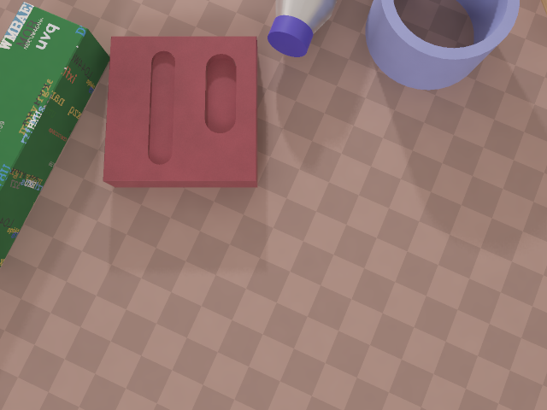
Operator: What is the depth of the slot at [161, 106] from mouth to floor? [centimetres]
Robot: 0.3 centimeters.
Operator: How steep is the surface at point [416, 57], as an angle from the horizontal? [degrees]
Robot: 90°.
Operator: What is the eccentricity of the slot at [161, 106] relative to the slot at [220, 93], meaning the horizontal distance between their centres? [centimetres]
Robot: 4.2 centimeters.
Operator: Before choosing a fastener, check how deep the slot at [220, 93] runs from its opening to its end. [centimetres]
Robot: 0.7 centimeters.
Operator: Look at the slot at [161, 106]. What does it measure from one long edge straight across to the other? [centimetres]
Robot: 1.7 centimeters.
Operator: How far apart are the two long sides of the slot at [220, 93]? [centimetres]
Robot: 2.1 centimeters.
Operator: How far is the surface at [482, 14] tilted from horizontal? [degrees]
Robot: 90°.
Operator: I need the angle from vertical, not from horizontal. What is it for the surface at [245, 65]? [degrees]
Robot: 90°.
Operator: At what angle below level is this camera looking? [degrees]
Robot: 82°.
